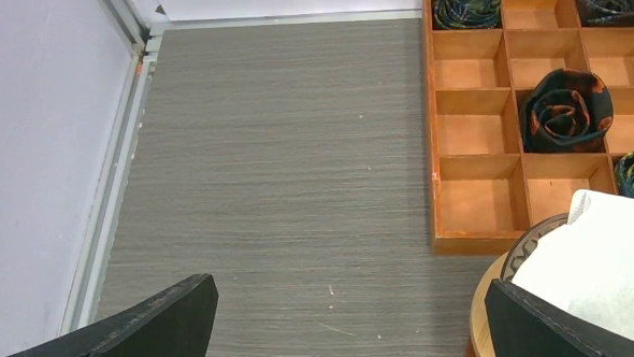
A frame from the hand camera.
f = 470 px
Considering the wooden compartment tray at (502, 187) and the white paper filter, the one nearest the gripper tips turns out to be the white paper filter.
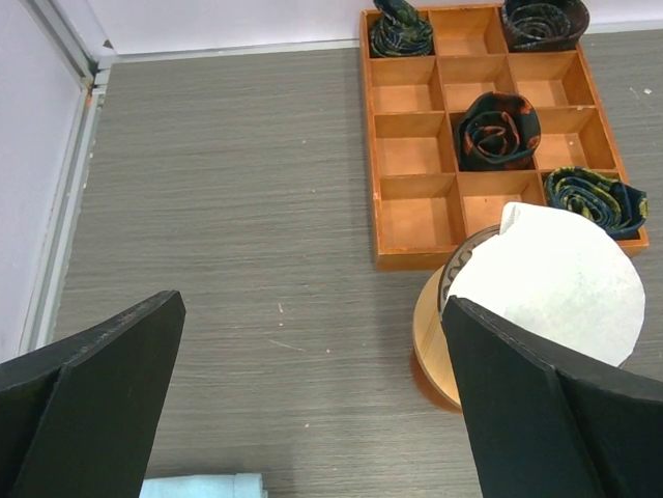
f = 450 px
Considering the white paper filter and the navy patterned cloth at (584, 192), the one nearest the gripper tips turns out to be the white paper filter.
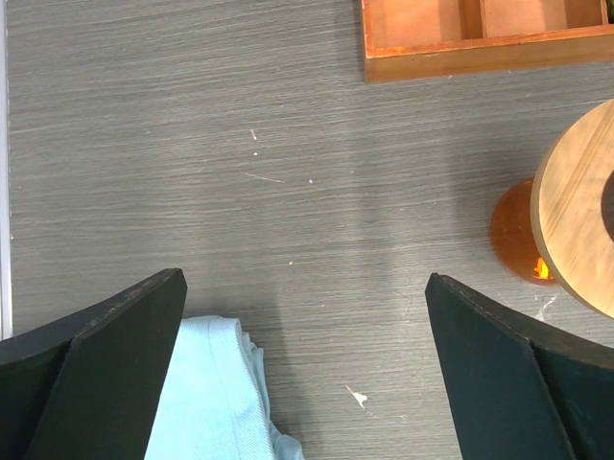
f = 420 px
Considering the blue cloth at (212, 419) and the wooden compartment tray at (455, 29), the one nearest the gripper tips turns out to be the blue cloth.
